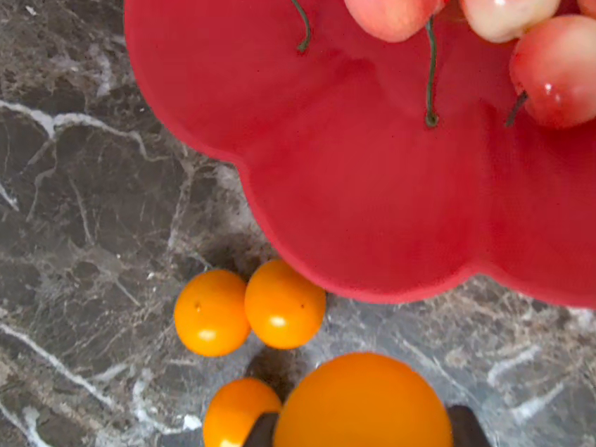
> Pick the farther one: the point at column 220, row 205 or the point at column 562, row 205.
point at column 220, row 205
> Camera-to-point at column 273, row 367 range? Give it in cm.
23
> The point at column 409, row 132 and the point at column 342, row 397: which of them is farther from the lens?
point at column 409, row 132
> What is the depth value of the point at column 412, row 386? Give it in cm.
8
